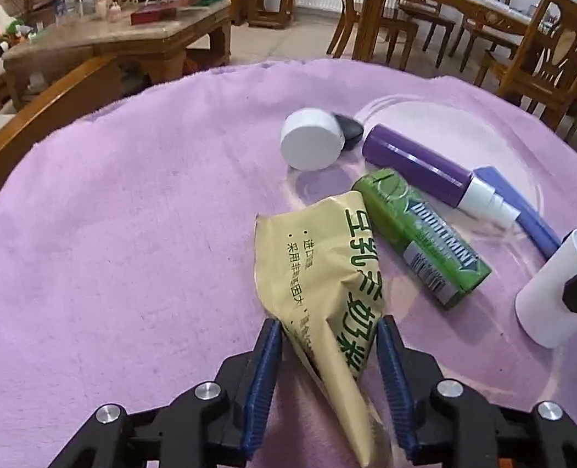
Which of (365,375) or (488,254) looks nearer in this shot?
(365,375)

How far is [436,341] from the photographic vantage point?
5.37 inches

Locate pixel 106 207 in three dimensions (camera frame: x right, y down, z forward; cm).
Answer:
(-10.3, -1.5, 17.2)

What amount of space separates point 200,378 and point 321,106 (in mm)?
212

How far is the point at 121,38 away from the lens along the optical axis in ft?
4.03

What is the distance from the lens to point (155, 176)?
0.623 feet

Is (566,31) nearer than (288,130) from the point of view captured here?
No

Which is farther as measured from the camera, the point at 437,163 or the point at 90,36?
the point at 90,36

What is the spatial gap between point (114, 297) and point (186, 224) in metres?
0.05

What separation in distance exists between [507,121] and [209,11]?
1.74m

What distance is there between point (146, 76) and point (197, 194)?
166.4cm

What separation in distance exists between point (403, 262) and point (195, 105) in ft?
0.60

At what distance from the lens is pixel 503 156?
23.6cm

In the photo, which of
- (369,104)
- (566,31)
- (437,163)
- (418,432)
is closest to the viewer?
(418,432)

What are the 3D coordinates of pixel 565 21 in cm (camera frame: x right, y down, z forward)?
(122.2, -102.1, 92.4)

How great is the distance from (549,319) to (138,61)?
5.543 feet

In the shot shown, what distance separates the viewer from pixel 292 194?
190 millimetres

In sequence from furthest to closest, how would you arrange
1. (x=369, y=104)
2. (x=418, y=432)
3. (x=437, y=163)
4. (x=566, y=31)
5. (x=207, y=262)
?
(x=566, y=31), (x=369, y=104), (x=437, y=163), (x=207, y=262), (x=418, y=432)

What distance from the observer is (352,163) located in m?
0.21

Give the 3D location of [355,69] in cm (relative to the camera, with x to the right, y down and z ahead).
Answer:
(5.9, -15.5, 28.8)

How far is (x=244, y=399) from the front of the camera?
3.09 inches

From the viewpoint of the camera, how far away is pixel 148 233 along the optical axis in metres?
0.16

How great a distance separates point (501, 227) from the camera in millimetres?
187
